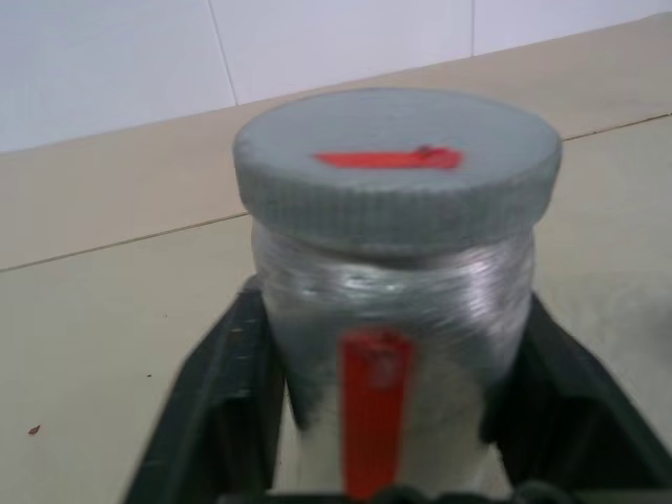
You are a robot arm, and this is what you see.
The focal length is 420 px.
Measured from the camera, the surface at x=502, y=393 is 6.6 cm away.
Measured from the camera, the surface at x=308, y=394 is 6.7 cm away.
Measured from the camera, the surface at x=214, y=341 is 7.0 cm away.
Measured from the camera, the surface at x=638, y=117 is 32.7 cm away.
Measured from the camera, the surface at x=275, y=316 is 6.4 cm away.
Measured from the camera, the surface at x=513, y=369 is 6.6 cm away.
